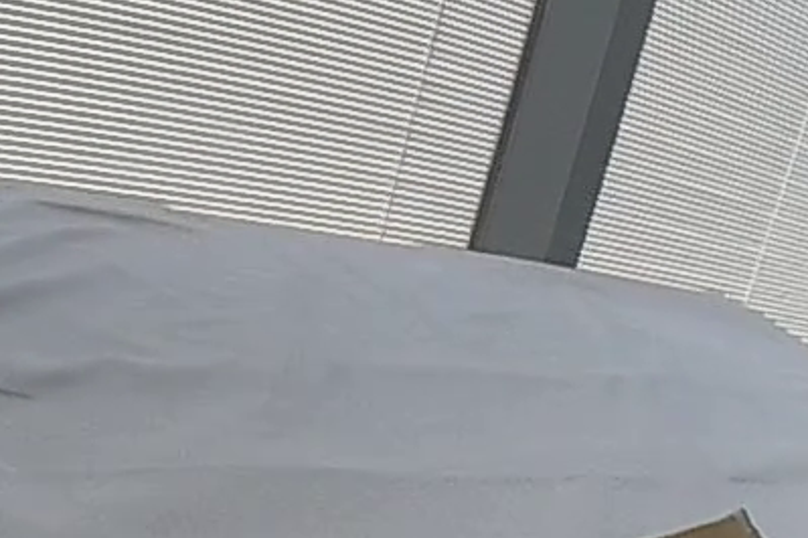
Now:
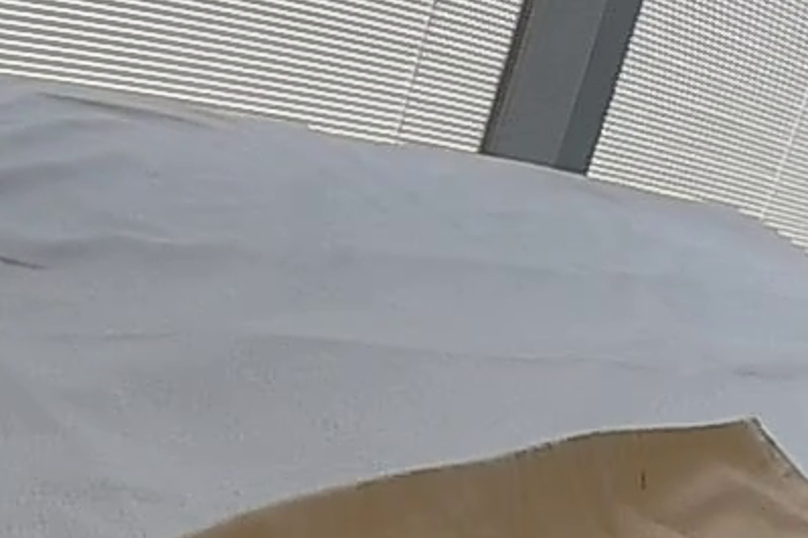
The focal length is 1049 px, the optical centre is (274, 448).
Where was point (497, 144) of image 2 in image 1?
[487, 234]
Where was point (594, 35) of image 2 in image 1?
[582, 120]
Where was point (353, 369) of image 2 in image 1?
[347, 495]
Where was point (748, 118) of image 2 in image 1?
[736, 196]
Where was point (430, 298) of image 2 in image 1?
[423, 409]
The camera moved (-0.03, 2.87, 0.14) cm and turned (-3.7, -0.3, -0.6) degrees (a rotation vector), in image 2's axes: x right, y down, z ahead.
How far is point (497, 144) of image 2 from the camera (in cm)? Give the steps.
Match in image 1: (487, 234)
Lens distortion: too large to triangulate
Depth by eye ≈ 149.8 cm
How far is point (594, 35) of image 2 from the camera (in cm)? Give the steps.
Match in image 1: (582, 120)
Lens distortion: too large to triangulate
Depth by eye ≈ 135.8 cm
